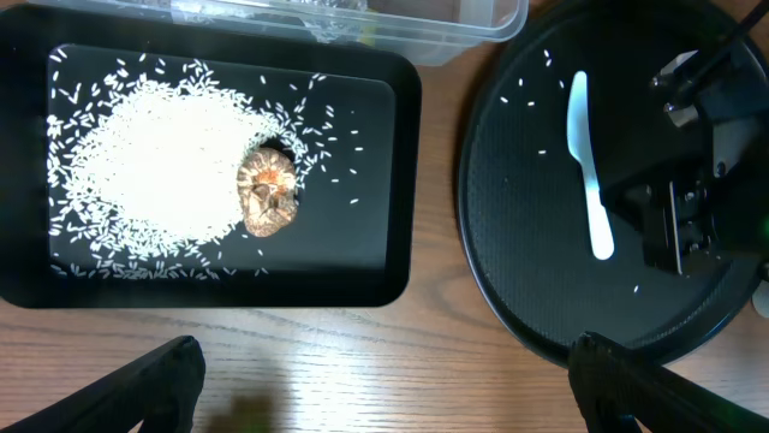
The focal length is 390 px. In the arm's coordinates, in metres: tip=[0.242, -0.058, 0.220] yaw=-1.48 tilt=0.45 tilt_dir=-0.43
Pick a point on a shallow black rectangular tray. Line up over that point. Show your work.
Shallow black rectangular tray: at (338, 256)
Where the gripper would land: (321, 238)
Offset right in the image ≈ 0.014 m
Offset up in the image ≈ -0.015 m
Image right, in the arm's axes = (cos(yaw), sin(yaw)) = (cos(-1.48), sin(-1.48)) = (0.091, -0.996)
Image up, in the arm's axes = (-sin(yaw), cos(yaw)) = (0.996, 0.091)
Move = offset right × image right + offset up × image up = 0.014 × (0.091, -0.996) + (-0.015) × (0.996, 0.091) = (-0.014, -0.015) m
Goal = tip + move = (0.242, -0.058) + (-0.014, -0.015) = (0.228, -0.073) m
Length of the move = √((-0.014)² + (-0.015)²) = 0.021 m
Lined up to begin with (within 0.02 m)? 0.021 ≥ 0.02, so no
